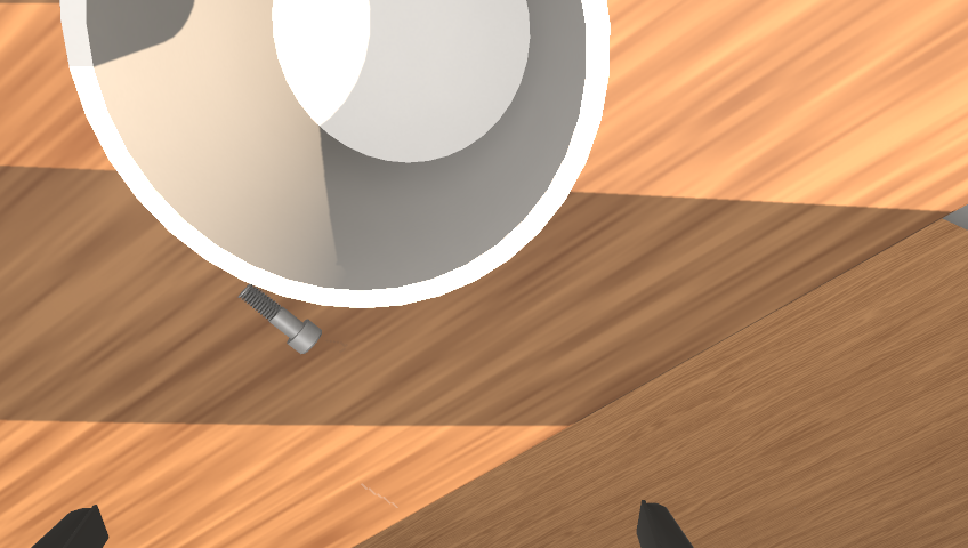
Laterally, pixel (38, 82) lies away from the gripper tips by 9.4 centimetres to the left.
The forward offset of the bolt from the gripper's fingertips along the tool axis is 8.4 centimetres.
To aim the arm at pixel (236, 169), jog it 2.5 centimetres to the left and 4.6 centimetres up.
The side offset from the fingertips to the bolt works out to 3.9 centimetres to the left.
The separation between the fingertips and pixel (557, 311) measures 10.2 centimetres.
For the jaws to point directly at pixel (38, 82), the camera frame direction is up.
